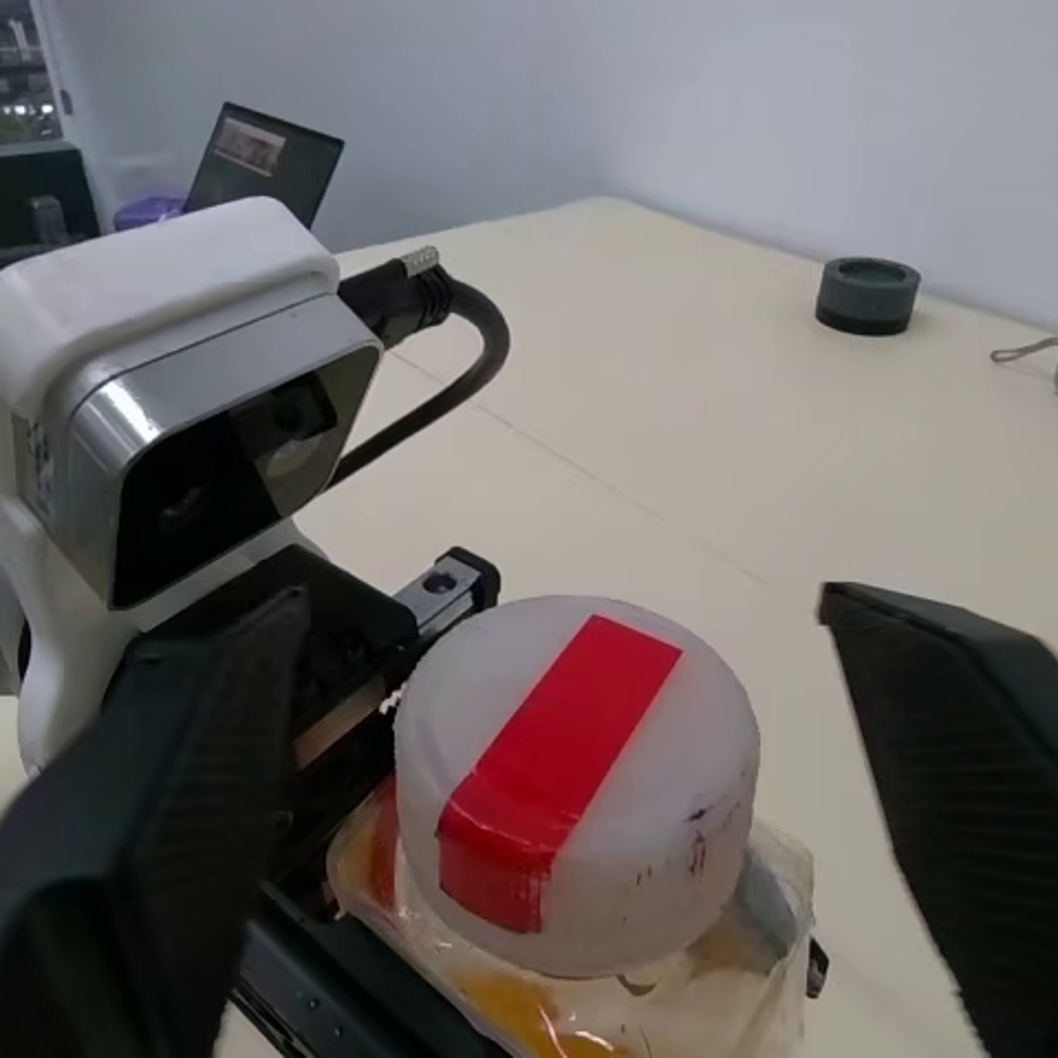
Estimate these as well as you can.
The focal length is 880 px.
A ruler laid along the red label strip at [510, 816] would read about 4 cm.
